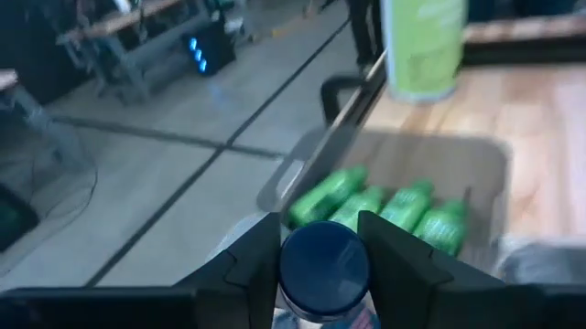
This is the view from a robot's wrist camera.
### Of the two, the point at (x=363, y=193) and the dark navy squeeze tube @ (x=322, y=266), which is closest to the camera?
The dark navy squeeze tube @ (x=322, y=266)

### The dark navy squeeze tube @ (x=322, y=266) from the point at (x=93, y=157), distance, in centimeters?
310.1 cm

### Compute the norm of the vector from the point at (x=480, y=209) to the point at (x=520, y=72). Report lengths in centimeters.
30.7 cm

